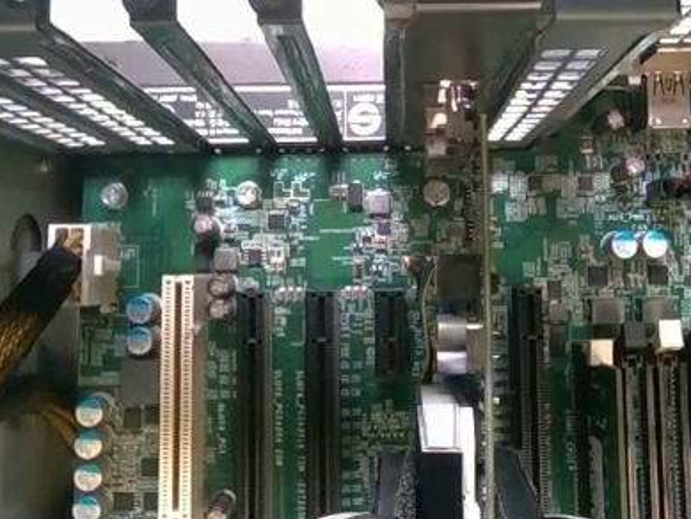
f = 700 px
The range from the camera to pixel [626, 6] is 106 millimetres.
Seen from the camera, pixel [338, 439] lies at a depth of 216 millimetres.
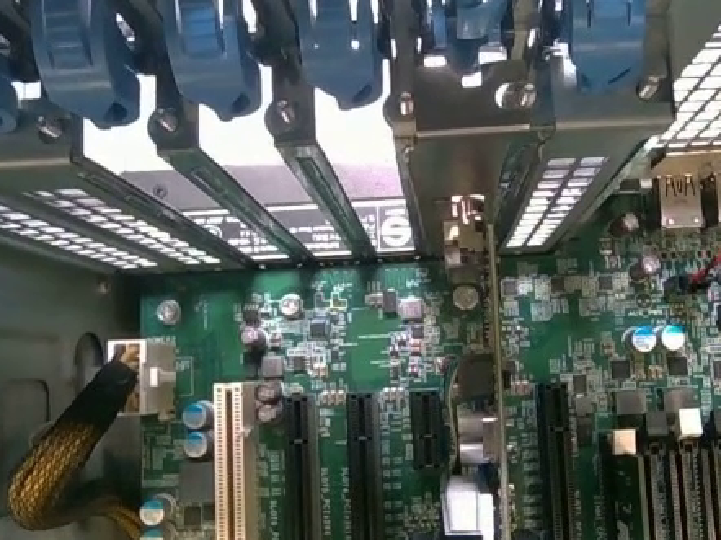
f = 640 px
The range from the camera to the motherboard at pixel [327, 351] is 217 millimetres.
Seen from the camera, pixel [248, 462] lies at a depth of 204 millimetres.
